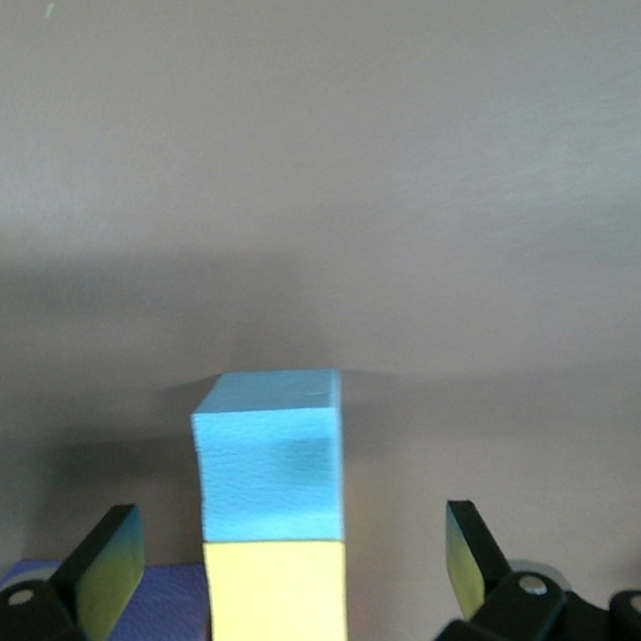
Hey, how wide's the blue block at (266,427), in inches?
approx. 2.3 inches
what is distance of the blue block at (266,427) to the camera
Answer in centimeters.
approx. 21.1 centimeters
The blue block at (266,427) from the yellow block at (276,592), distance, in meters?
approx. 0.076 meters
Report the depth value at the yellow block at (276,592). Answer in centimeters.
approx. 22.5 centimeters
